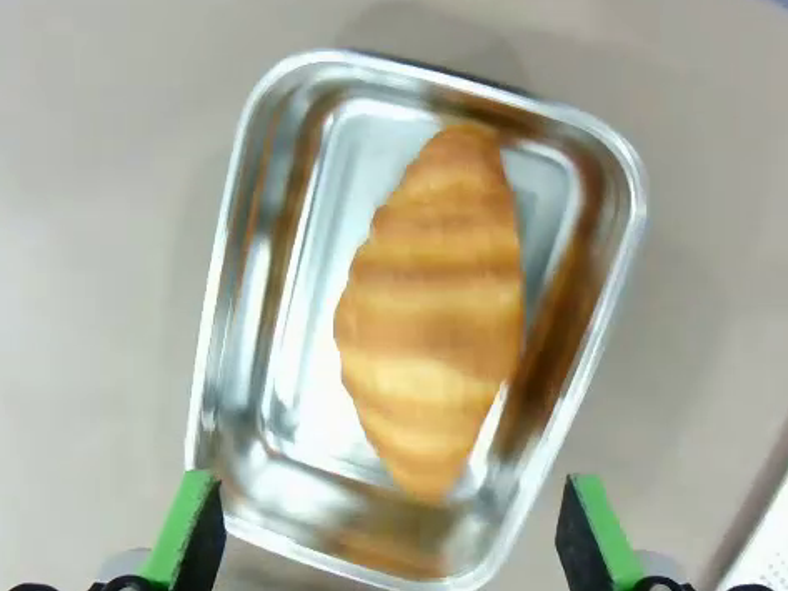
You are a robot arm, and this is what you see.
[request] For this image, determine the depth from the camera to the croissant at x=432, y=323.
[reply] 196 mm
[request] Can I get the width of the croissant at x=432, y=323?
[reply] 66 mm
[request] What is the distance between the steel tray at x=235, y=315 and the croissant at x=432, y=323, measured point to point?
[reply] 76 mm
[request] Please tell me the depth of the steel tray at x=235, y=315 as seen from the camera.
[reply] 221 mm
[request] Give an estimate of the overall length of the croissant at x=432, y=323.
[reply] 111 mm
